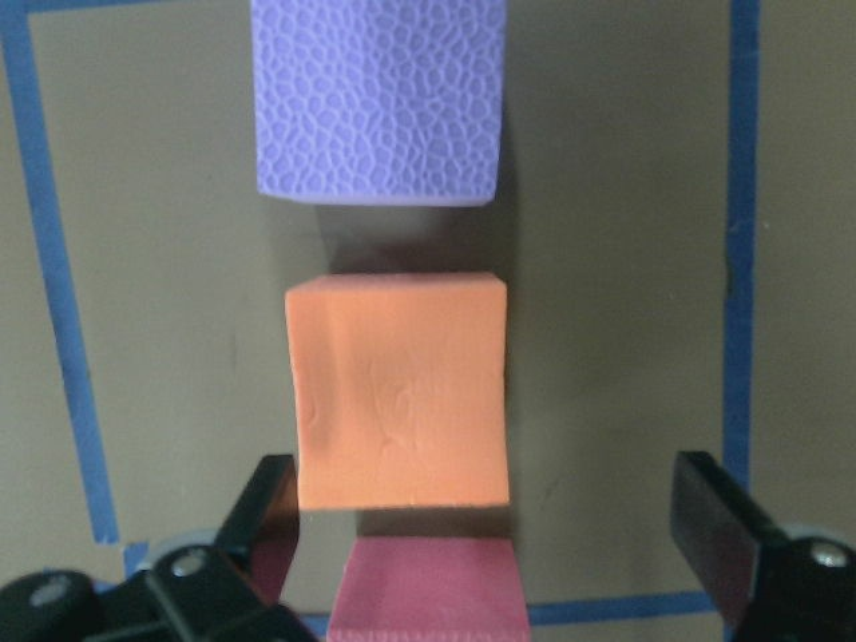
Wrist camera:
Q1. What's the left-right and up-down distance between where the gripper is pointing and the orange block @ (399, 353)?
A1. Left by 0.022 meters / up by 0.028 meters

Q2. Distance the end effector must still advance to draw level with the purple block @ (379, 92)?
A2. About 0.009 meters

Q3. how much do we translate the arm in the plane normal to the approach direction to target the purple block @ (379, 92)
A3. Left by 0.026 meters / up by 0.093 meters

Q4. I need the approach-axis distance from the fingertips to the orange block @ (399, 353).
A4. About 0.009 meters

